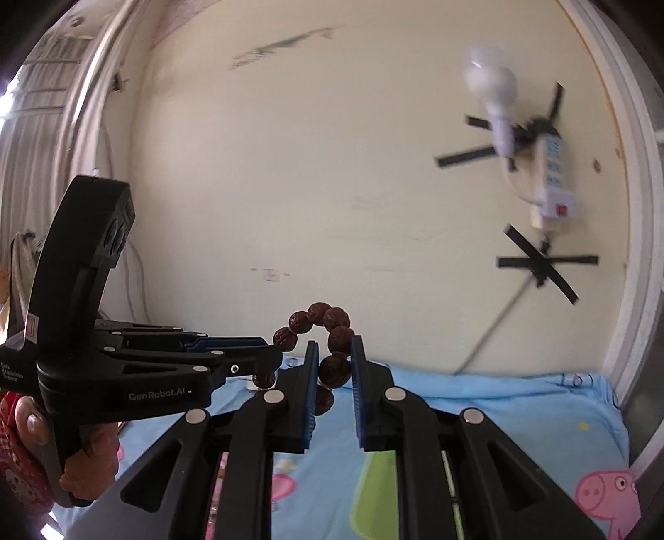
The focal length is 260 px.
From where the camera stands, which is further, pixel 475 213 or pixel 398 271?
pixel 398 271

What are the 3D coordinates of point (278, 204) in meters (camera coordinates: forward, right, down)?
(0.452, -0.104, -0.147)

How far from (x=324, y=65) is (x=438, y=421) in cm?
53.3

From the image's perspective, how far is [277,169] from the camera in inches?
17.09

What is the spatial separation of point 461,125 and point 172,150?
2.176ft

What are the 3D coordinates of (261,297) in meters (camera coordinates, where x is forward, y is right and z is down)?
(0.516, -0.151, 0.026)

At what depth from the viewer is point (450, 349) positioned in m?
0.412

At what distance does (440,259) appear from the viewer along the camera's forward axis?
1.259 ft

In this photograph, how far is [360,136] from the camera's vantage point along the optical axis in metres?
0.373

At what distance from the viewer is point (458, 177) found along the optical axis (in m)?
0.341

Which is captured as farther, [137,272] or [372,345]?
[137,272]

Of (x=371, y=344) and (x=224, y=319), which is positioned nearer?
(x=371, y=344)

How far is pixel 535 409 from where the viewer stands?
0.977ft

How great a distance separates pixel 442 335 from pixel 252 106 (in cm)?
57.5

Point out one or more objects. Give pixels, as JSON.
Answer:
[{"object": "bracelet", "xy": [320, 312]}]

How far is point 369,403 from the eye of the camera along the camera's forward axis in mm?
75

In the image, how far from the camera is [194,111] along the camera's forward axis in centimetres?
45.8

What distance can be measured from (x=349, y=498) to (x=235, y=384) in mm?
322
